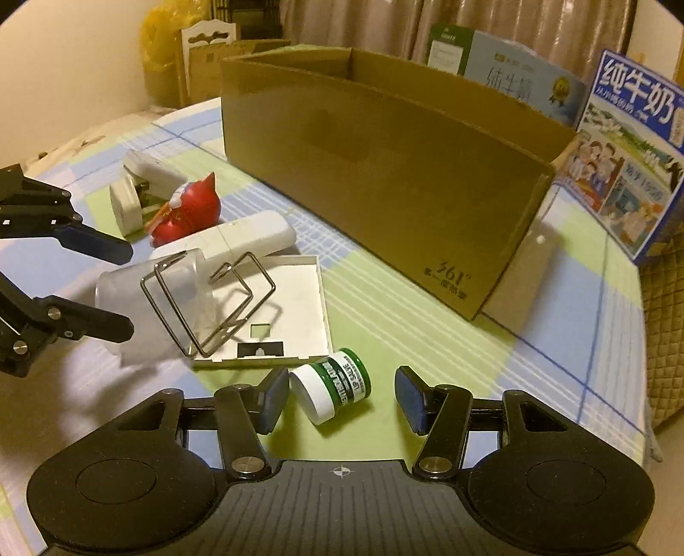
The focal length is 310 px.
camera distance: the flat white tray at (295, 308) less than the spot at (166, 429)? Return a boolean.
false

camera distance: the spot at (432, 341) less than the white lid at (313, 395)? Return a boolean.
false

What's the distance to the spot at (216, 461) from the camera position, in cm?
About 13.0 cm from the camera.

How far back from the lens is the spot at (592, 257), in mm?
Maybe 308 mm.

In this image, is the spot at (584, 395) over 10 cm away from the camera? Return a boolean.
true

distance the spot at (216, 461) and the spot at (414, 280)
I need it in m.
About 0.182 m apart.

